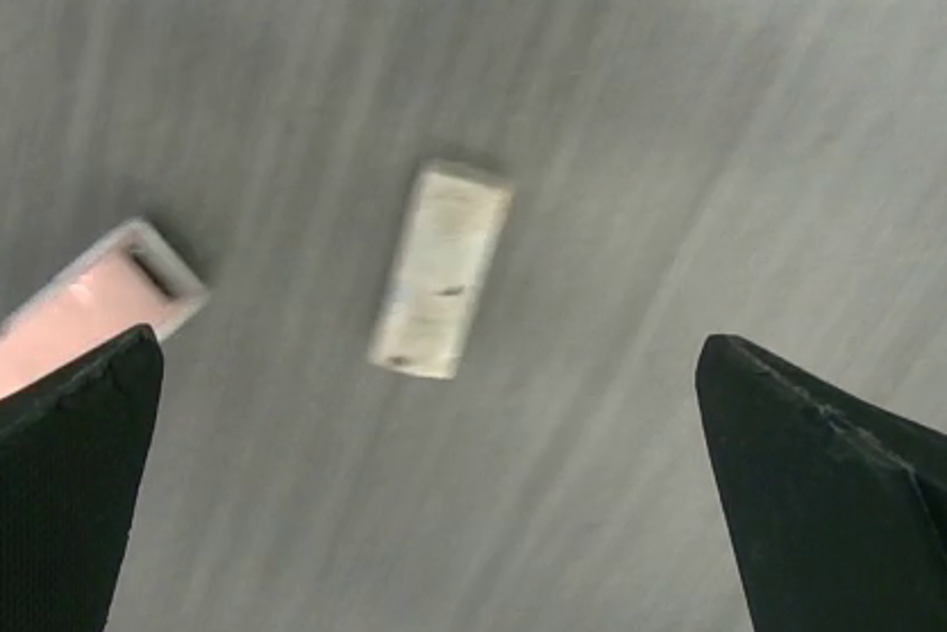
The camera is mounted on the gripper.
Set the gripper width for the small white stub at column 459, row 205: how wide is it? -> It measures about 0.021 m.
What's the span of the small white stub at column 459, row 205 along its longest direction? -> Probably 0.054 m.
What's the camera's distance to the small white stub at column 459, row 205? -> It's about 0.209 m away.
